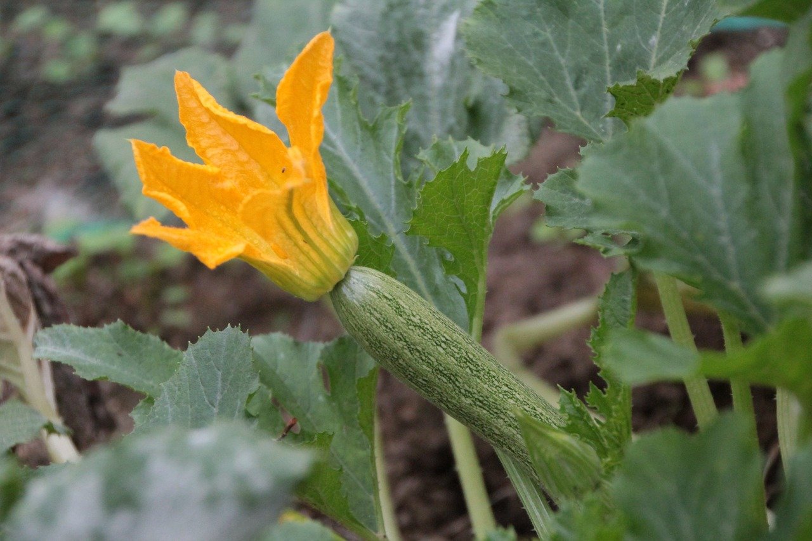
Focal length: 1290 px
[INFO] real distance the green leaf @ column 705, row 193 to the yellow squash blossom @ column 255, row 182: 22.4cm.
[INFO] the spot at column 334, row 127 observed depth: 77.8cm.
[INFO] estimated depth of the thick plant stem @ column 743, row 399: 64.8cm.
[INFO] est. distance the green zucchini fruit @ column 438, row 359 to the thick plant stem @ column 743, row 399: 15.5cm.
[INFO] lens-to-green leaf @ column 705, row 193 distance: 53.1cm.
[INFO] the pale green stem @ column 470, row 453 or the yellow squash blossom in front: The yellow squash blossom.
